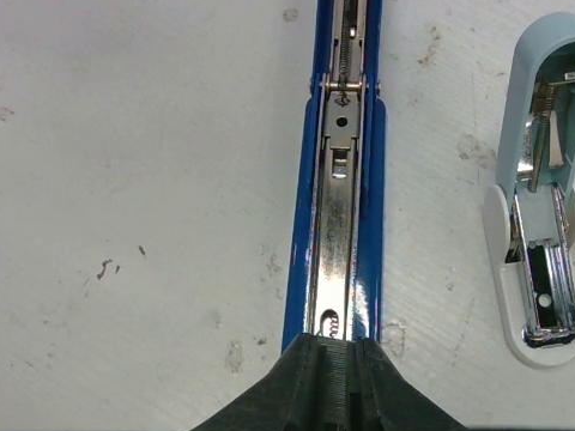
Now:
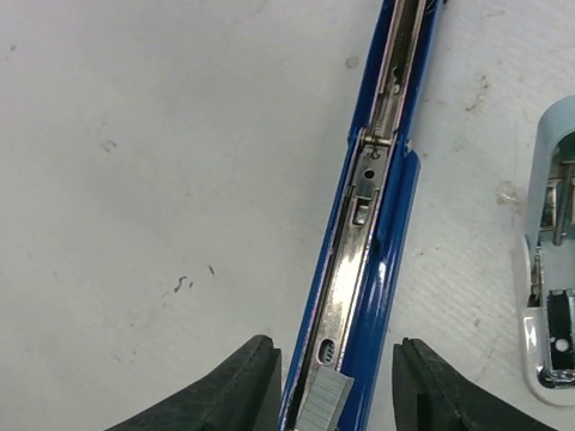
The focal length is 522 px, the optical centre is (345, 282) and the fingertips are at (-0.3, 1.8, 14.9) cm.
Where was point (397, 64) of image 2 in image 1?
[348, 9]
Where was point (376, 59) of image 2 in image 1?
[327, 4]
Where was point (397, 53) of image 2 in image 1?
out of view
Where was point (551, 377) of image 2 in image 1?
[538, 336]
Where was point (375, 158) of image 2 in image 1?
[345, 104]
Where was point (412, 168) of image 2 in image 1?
[381, 116]
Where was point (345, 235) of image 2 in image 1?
[327, 191]
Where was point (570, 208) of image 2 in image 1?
[547, 148]
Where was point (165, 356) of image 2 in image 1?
[91, 355]
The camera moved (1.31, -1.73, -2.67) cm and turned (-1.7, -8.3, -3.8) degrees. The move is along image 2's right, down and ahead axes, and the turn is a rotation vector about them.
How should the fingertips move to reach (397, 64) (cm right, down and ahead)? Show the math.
Same point in image 1: (348, 9)
Lens distortion: small
Corrected for the turn = (348, 9) rotated by (1.7, 8.3, 3.8) degrees = (444, -12)
Shift in y = -12 - 64 = -76 px
Pixels from centre = -12 - 282 = -294 px
Depth = (focal length * move down - pixels from centre * move ahead) / shift = (522 * (-1.73) - (-294) * (-2.67)) / (-76) = (-903.06 - 784.98) / (-76) = -1688.04 / (-76) = 22.2 cm
Right of the camera = (x - centre x) * depth / focal length = (397 - 345) * 22.2 / 522 = 2.2 cm
Down from the camera = (y - centre y) * depth / focal length = (64 - 282) * 22.2 / 522 = -9.3 cm
From the fingertips = (right, down, depth) - fingertips = (2.2, -9.3, 22.2) - (-0.3, 1.8, 14.9) = (2.5, -11.1, 7.3) cm
Would the fingertips close on that exact spot? no
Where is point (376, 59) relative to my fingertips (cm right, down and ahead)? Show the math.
Same point in image 1: (327, 4)
Lens distortion: small
Corrected for the turn = (327, 4) rotated by (1.7, 8.3, 3.8) degrees = (423, -17)
Shift in y = -17 - 59 = -76 px
Pixels from centre = -17 - 282 = -299 px
Depth = (focal length * move down - pixels from centre * move ahead) / shift = (522 * (-1.73) - (-299) * (-2.67)) / (-76) = (-903.06 - 798.33) / (-76) = -1701.39 / (-76) = 22.4 cm
Right of the camera = (x - centre x) * depth / focal length = (376 - 345) * 22.4 / 522 = 1.3 cm
Down from the camera = (y - centre y) * depth / focal length = (59 - 282) * 22.4 / 522 = -9.6 cm
From the fingertips = (right, down, depth) - fingertips = (1.3, -9.6, 22.4) - (-0.3, 1.8, 14.9) = (1.6, -11.4, 7.5) cm
Would the fingertips close on that exact spot? no
